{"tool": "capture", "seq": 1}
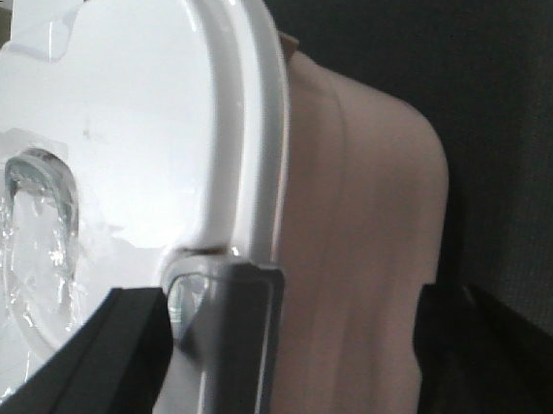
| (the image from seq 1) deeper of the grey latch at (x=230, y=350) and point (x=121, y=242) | Point (x=121, y=242). |
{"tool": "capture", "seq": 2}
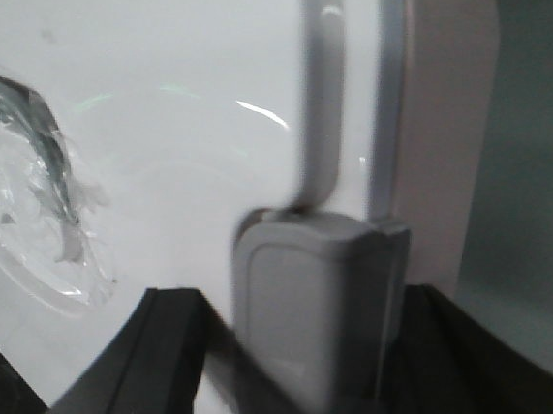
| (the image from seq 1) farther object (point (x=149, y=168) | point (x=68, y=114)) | Point (x=68, y=114). |
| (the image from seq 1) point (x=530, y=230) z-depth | 0.19 meters. |
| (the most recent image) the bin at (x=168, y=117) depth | 0.11 meters. |
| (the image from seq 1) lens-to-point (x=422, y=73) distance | 0.24 meters. |
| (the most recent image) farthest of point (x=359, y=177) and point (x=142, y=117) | Point (x=142, y=117). |
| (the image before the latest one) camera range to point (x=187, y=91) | 0.11 meters. |
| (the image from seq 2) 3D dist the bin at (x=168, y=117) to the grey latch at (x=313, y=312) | 0.06 meters. |
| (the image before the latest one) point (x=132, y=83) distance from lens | 0.13 meters. |
